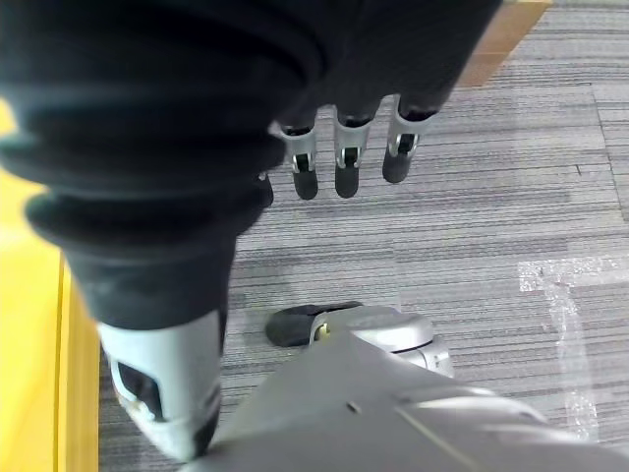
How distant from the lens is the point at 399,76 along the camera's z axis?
98 mm

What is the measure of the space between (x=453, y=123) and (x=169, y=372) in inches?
27.97

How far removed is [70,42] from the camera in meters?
0.04

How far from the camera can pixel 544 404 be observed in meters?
0.56

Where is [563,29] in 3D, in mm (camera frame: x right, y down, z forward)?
(570, -479, 659)

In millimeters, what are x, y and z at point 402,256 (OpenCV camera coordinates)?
(195, 10, 589)

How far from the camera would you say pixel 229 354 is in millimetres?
561

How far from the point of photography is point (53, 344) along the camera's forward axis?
0.36m

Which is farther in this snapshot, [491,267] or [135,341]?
[491,267]

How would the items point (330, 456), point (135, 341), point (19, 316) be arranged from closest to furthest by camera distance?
1. point (135, 341)
2. point (330, 456)
3. point (19, 316)

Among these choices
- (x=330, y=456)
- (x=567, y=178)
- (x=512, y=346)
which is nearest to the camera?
(x=330, y=456)

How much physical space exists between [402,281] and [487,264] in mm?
168

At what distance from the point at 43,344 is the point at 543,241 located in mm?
815

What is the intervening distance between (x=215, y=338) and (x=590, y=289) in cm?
77.8

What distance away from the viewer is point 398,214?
60.0cm

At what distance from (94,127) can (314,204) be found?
565 mm

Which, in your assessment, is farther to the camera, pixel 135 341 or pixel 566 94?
pixel 566 94

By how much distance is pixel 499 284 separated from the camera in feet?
1.93

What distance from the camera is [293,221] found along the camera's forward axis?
0.59m

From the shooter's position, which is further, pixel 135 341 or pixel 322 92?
pixel 322 92

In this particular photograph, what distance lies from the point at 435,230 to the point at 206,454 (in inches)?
23.06

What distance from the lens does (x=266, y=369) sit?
1.828 ft

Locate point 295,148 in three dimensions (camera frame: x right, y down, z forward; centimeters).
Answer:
(-0.2, -5.6, 17.0)
